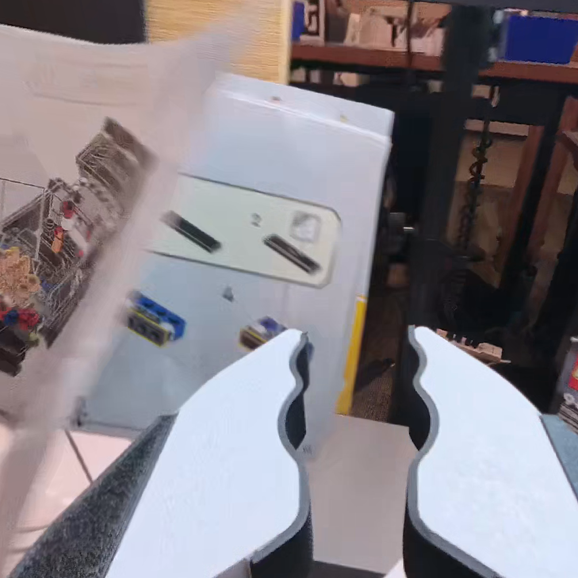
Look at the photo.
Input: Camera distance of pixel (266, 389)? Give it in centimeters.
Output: Maybe 10.1 centimeters.
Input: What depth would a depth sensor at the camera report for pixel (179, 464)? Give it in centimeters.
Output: 8.2 centimeters, roughly.
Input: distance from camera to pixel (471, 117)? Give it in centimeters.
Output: Maybe 127.2 centimeters.
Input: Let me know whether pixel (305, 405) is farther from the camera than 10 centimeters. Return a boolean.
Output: True
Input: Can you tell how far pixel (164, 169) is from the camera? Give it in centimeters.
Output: Roughly 14.7 centimeters from the viewpoint.
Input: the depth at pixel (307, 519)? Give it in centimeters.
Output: Around 6.8 centimeters.
